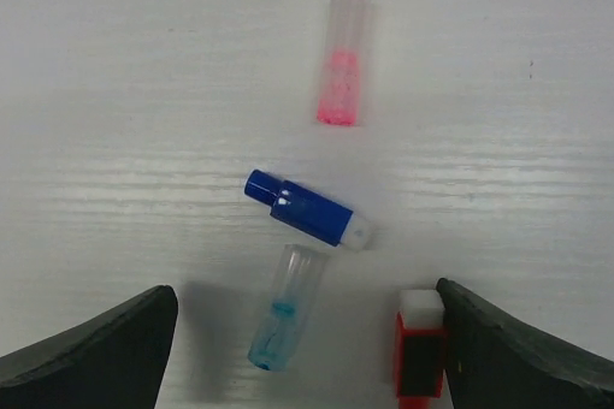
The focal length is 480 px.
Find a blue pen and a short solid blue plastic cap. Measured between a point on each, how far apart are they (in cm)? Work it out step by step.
Blue pen: at (297, 206), depth: about 14.1 cm
Short solid blue plastic cap: at (263, 188), depth: about 14.4 cm
Difference in the image plane: about 1.2 cm
Depth difference = 14.4 - 14.1 = 0.3 cm
Straight-line distance = sqrt(difference in the image plane^2 + depth difference^2) = sqrt(1.2^2 + 0.3^2) = 1.2 cm
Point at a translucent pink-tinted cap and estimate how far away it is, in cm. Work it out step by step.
Location: (350, 3)
Edges: (325, 54), (363, 58)
Span in pixels = sqrt((363 - 325)^2 + (58 - 54)^2) = 38 px
Real span: about 1.2 cm
Distance from the camera = focal length * real span / span in pixels = 480 * 1.2 / 38 = 15.2 cm
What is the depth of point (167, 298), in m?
0.144
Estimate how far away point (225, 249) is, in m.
0.154
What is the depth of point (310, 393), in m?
0.155
